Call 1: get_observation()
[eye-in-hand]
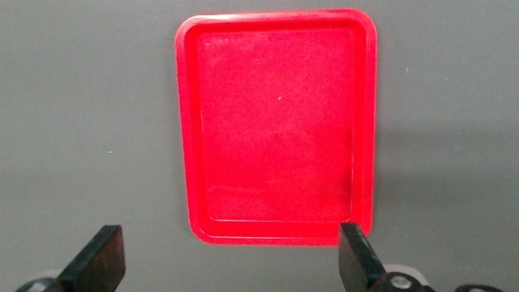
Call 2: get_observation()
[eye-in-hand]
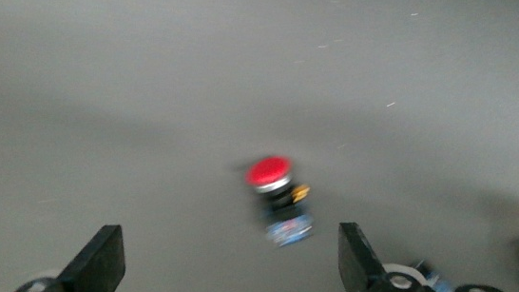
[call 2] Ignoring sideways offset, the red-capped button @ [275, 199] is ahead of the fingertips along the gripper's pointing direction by 172 mm.
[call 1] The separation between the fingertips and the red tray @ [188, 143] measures 373 mm.
